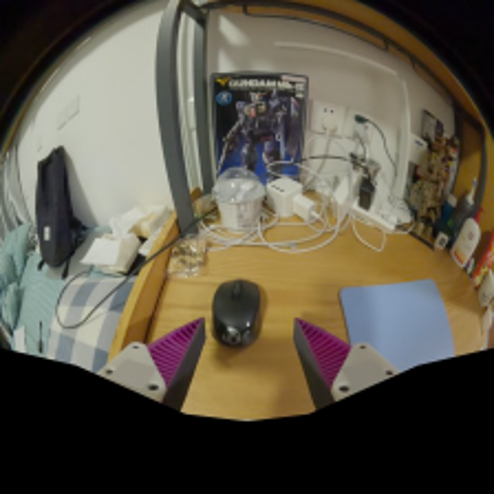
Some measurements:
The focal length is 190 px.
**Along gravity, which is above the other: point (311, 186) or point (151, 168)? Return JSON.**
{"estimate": "point (151, 168)"}

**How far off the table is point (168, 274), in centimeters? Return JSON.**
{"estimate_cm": 0.0}

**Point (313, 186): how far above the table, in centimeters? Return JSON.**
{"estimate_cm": 2.0}

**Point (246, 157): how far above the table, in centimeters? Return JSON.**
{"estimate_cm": 11.2}

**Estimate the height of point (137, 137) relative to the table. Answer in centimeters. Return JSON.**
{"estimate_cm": 18.3}

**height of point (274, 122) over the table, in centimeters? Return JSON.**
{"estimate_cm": 19.3}

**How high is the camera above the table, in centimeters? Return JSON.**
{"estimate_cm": 24.2}

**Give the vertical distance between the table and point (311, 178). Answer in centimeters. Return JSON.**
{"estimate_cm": 4.0}

